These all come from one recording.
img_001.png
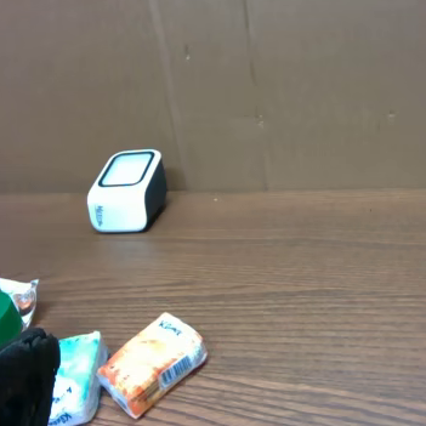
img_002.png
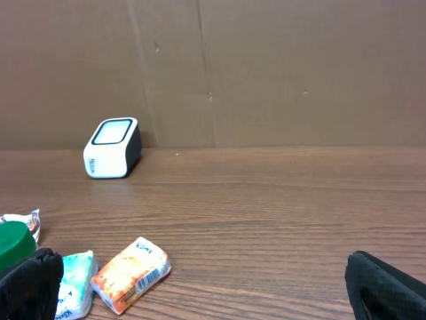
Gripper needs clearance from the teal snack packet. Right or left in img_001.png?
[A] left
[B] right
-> [B]
